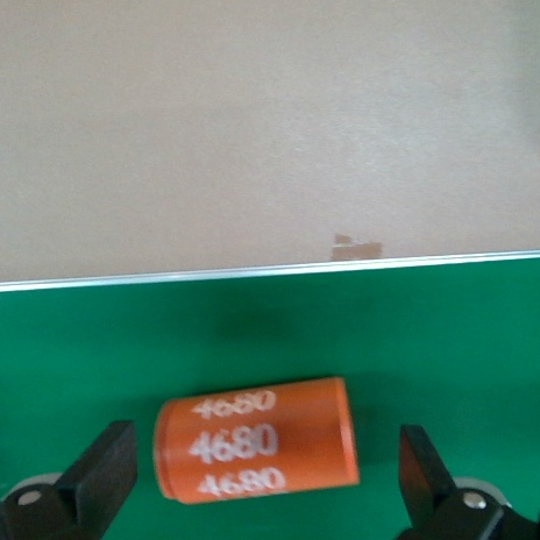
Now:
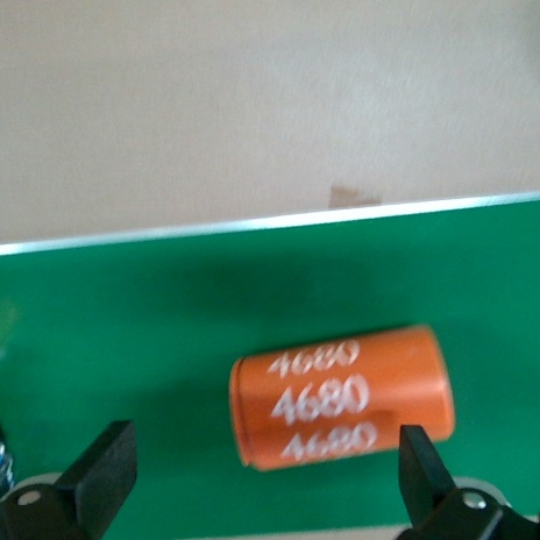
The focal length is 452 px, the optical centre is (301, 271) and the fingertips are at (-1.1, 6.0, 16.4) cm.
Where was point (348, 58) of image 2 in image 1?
[354, 119]
